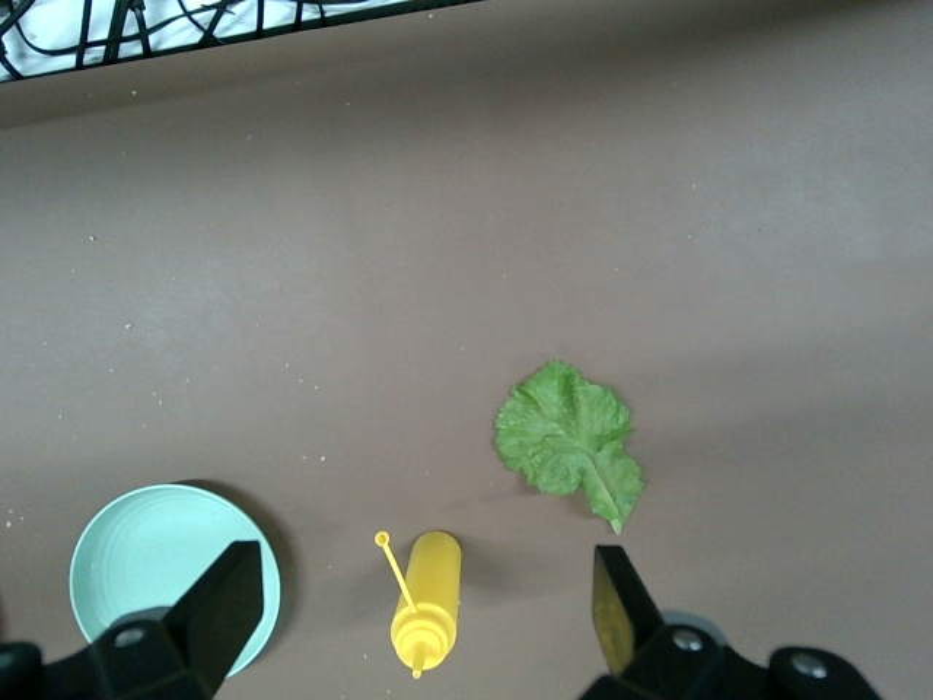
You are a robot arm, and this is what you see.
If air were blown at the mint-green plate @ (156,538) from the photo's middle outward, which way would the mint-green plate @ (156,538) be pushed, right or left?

Left

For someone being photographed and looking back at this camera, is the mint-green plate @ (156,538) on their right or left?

Right

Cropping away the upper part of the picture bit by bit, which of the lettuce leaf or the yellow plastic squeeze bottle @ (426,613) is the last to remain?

The yellow plastic squeeze bottle

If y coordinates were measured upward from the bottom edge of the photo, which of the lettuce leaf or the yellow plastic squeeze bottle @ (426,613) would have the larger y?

The lettuce leaf

